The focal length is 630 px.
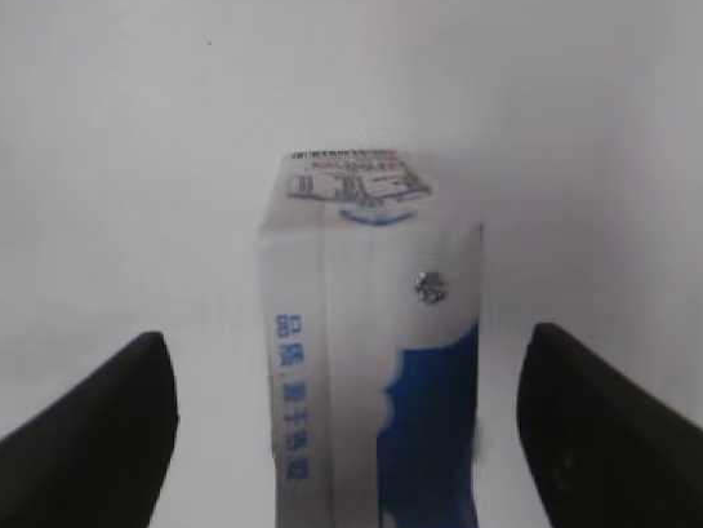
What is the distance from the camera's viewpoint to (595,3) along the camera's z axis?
0.500 ft

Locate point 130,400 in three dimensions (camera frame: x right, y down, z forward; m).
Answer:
(-0.034, 0.021, 0.099)

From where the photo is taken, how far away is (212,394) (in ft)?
0.578

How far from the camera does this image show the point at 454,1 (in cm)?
15.0

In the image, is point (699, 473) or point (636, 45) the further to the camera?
point (636, 45)

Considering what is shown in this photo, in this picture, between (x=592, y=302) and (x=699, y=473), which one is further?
(x=592, y=302)

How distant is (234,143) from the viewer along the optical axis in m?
0.156

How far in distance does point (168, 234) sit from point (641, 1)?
13.0cm

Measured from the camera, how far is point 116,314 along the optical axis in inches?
6.60

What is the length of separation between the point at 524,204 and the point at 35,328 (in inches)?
5.16

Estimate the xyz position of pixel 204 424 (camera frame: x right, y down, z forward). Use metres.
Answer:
(-0.041, 0.045, 0.179)

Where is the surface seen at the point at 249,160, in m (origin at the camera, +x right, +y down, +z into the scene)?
(-0.025, -0.026, 0.158)

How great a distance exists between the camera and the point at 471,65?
154 mm

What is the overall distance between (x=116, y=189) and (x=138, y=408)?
7.4 cm

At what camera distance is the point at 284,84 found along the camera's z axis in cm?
15.3

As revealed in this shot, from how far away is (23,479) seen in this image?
7.4 cm

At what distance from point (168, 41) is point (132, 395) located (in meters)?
0.089

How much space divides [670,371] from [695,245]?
37 millimetres

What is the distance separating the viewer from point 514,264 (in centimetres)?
16.8

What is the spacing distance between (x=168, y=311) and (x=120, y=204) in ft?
0.100

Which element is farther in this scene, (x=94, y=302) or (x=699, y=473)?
(x=94, y=302)
